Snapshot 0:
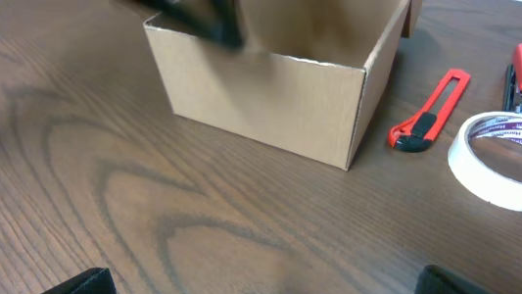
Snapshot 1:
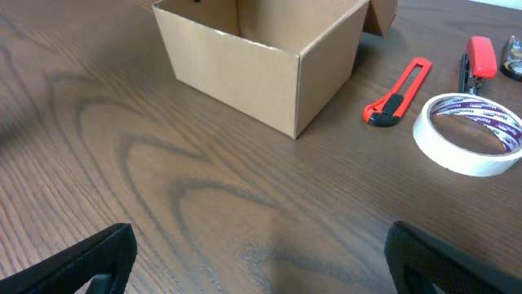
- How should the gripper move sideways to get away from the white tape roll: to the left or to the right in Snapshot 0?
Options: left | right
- left
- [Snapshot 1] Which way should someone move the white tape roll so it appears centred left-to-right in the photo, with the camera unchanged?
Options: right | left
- left
